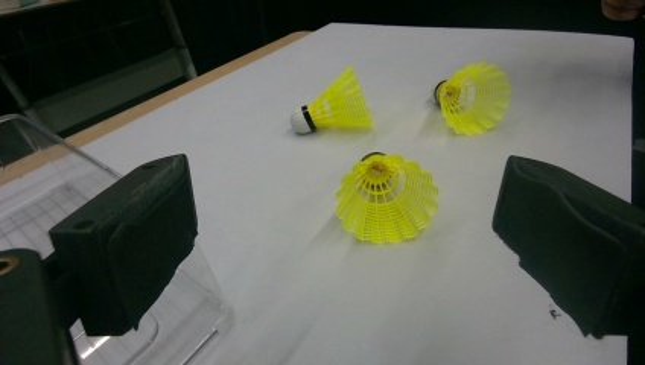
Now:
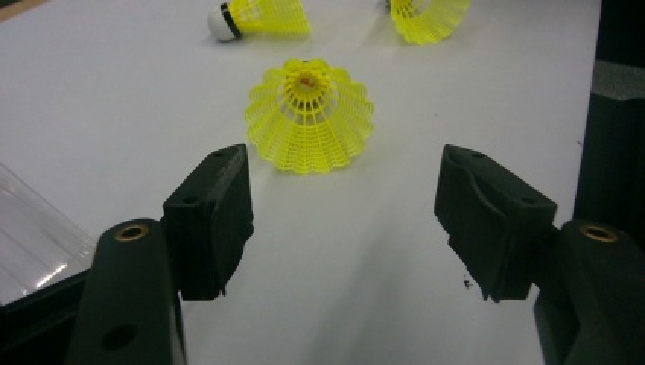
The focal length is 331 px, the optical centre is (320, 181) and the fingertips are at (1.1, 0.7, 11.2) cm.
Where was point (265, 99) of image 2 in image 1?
[349, 183]
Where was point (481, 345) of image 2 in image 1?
out of view
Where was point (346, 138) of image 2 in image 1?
[413, 214]
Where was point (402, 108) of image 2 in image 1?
[458, 189]
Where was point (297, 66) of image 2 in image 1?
[373, 156]
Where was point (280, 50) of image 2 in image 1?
[349, 141]
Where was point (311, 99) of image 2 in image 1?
[380, 182]
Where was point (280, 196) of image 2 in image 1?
[360, 262]
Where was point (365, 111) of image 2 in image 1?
[431, 193]
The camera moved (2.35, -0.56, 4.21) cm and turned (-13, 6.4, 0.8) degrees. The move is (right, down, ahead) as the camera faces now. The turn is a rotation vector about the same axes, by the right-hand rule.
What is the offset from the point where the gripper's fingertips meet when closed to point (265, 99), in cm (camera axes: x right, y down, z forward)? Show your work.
Match in image 1: (349, 183)
Lens distortion: small
Without the rotation = (349, 183) rotated by (13, -6.4, -0.8) degrees = (312, 107)
Shift in x = 312 − 265 = 47 px
Pixels from centre = 312 − 320 = -8 px
Depth = (focal length × move right − pixels from centre × move ahead) / shift = (331 × 2.35 − (-8) × 4.21) / 47 = (777.85 − (-33.68)) / 47 = 811.53 / 47 = 17.3 cm
Right of the camera = (x − centre x) × depth / focal length = (265 − 320) × 17.3 / 331 = -2.9 cm
Down from the camera = (y − centre y) × depth / focal length = (99 − 181) × 17.3 / 331 = -4.3 cm
From the fingertips = (right, down, depth) − fingertips = (-2.9, -4.3, 17.3) − (1.1, 0.7, 11.2) = (-4.0, -5.0, 6.1) cm
If I closed now, would that point be between the fingertips? no
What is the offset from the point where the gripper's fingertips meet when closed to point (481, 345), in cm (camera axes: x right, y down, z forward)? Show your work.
Match in image 1: out of view, so can't triangulate
Depth ≈ 12.7 cm
Right of the camera = (x − centre x) × depth / focal length = (481 − 320) × 12.7 / 331 = 6.2 cm
Down from the camera = (y − centre y) × depth / focal length = (345 − 181) × 12.7 / 331 = 6.3 cm
From the fingertips = (right, down, depth) − fingertips = (6.2, 6.3, 12.7) − (1.1, 0.7, 11.2) = (5.1, 5.6, 1.5) cm
If I closed now, would that point be between the fingertips? no
